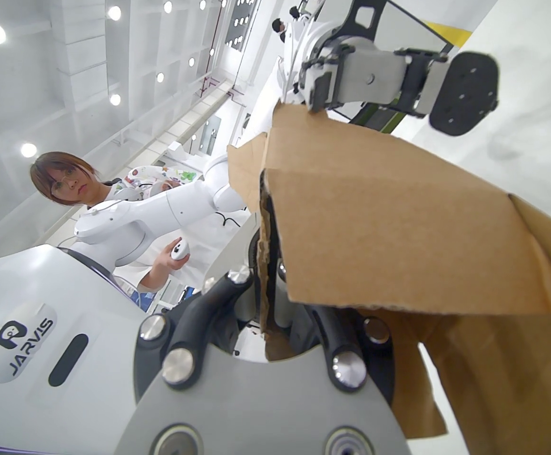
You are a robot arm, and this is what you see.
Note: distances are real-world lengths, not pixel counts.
Point 109,396 lies at a distance from point 211,115 of about 249.5 inches.
The distance from the camera to point 211,115 exceeds that to point 171,316 by 217.8 inches.
Between point 91,396 and point 233,81, the distance is 266.1 inches.
The depth gap between point 187,232 and the farther point 233,81 is 188.1 inches.
Point 250,281 lies at a distance from point 171,316 of about 1.1 inches.
In the comparison between point 250,281 and point 109,396, the closer to the camera is point 250,281.
